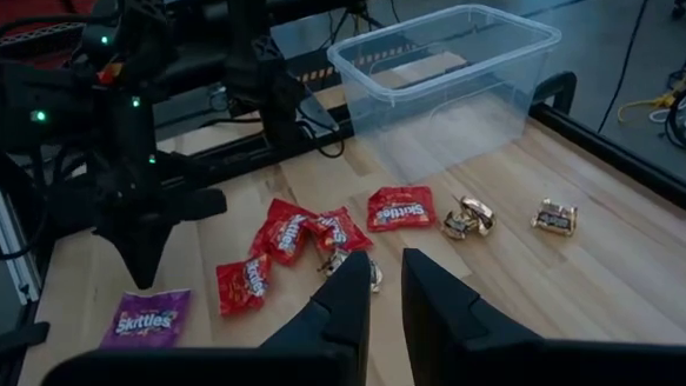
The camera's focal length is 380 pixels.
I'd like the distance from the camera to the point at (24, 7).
Roughly 194 centimetres
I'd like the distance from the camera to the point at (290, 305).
Roughly 40 centimetres
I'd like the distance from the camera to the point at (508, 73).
Roughly 46 centimetres
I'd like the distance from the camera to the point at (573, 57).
Roughly 255 centimetres
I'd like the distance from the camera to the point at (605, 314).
Roughly 35 centimetres
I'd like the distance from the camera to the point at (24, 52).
Roughly 200 centimetres
